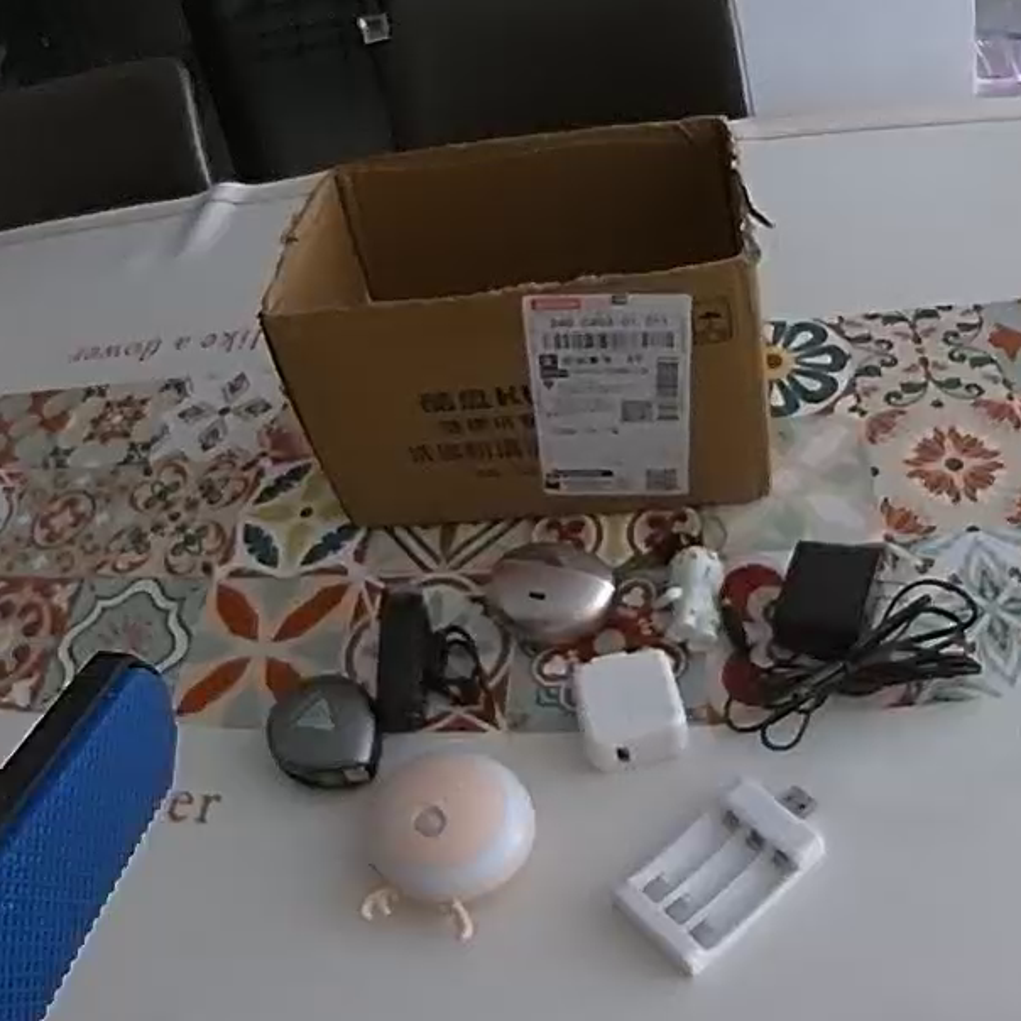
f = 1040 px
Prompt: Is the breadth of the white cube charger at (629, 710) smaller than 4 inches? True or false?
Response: True.

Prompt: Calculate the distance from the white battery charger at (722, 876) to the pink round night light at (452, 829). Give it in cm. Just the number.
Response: 11.1

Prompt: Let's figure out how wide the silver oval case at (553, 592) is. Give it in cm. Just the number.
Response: 5.5

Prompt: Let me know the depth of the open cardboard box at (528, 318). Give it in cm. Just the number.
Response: 46.5

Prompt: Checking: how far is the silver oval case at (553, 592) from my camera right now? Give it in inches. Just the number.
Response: 19.0

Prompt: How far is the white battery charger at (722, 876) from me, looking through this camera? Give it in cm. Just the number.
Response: 38.4

